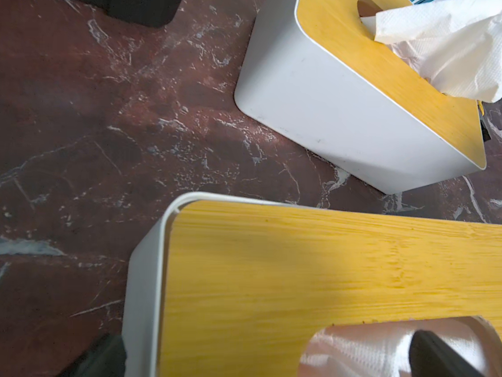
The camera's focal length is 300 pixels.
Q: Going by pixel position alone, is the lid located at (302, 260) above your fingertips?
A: yes
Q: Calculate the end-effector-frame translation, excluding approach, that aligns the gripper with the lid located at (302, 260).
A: 1.4 centimeters right / 0.4 centimeters up
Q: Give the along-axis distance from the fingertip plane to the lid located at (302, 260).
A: 3.2 centimeters
